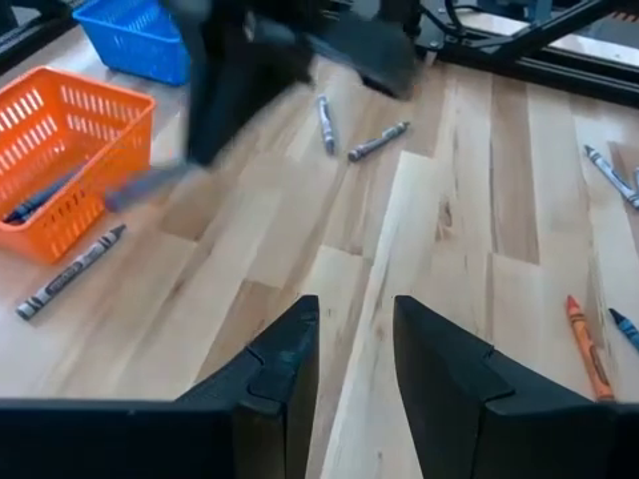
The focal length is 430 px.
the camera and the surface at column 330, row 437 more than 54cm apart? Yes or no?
no
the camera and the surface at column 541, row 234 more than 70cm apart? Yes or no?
no
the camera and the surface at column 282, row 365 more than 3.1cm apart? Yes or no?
yes
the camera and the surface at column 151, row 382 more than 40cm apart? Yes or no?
no
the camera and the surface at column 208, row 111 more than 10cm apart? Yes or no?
yes
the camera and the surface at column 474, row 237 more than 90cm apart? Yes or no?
no
